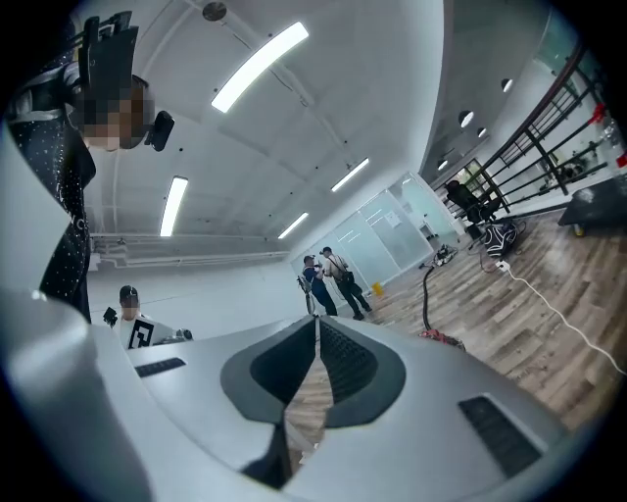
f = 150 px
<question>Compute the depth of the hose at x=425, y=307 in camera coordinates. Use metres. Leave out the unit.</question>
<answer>1.53</answer>
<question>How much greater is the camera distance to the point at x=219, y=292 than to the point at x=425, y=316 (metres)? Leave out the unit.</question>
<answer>2.02</answer>
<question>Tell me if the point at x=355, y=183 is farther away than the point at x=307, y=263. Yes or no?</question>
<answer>yes</answer>
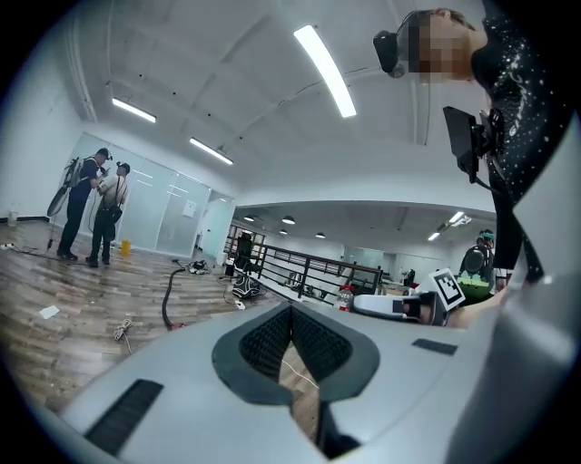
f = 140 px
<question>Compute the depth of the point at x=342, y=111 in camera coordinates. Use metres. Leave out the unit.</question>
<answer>1.38</answer>
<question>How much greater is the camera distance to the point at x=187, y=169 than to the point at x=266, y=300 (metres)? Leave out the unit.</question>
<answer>1.10</answer>
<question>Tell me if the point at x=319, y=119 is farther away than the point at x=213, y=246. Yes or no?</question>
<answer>no</answer>
